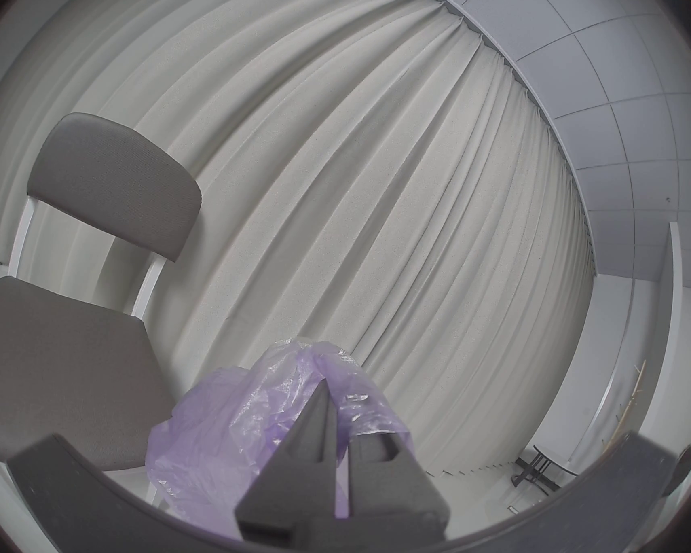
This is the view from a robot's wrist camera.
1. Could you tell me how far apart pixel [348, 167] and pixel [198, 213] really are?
roughly 47.9 centimeters
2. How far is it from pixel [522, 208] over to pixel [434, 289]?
roughly 78.0 centimeters
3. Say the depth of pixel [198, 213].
roughly 47.3 centimeters
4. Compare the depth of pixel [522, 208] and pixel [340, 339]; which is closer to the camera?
pixel [340, 339]
